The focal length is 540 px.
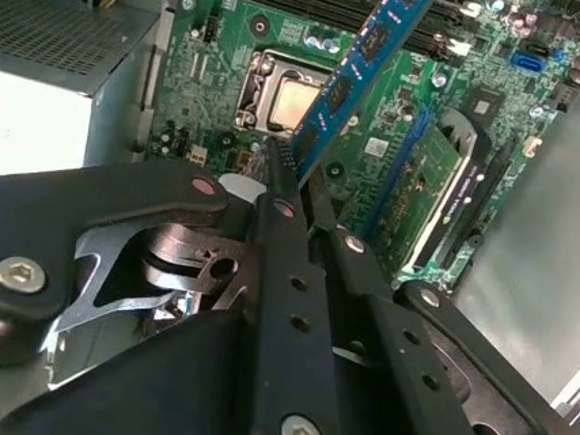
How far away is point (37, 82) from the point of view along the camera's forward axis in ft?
0.597

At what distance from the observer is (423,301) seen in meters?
0.122

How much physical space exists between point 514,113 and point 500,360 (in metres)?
0.270

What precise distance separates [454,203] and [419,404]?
0.229m

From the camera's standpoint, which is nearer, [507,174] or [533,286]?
[533,286]

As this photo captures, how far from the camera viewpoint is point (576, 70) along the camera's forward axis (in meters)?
0.328

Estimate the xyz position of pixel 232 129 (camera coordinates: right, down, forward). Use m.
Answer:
(-0.037, -0.056, 0.345)

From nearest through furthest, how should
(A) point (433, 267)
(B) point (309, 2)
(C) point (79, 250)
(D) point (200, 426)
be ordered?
(D) point (200, 426) → (C) point (79, 250) → (B) point (309, 2) → (A) point (433, 267)

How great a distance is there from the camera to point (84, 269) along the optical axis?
98 millimetres

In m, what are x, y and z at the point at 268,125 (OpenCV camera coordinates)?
(-0.014, -0.058, 0.338)

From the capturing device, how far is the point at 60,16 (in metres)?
0.255

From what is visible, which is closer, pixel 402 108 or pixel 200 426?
pixel 200 426

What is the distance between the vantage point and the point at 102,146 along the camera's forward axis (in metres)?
0.232

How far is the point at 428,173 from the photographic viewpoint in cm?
31.1

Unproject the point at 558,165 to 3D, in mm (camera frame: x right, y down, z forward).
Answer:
(164, -32, 342)

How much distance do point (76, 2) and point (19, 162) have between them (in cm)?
13.2

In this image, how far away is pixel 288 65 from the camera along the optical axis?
12.64 inches

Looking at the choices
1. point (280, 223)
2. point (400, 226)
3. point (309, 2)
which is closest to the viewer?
point (280, 223)

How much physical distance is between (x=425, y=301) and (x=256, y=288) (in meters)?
0.047

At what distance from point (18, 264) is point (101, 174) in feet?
0.110

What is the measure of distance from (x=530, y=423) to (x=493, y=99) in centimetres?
27.7

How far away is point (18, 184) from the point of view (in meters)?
0.088

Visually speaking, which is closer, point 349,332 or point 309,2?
point 349,332
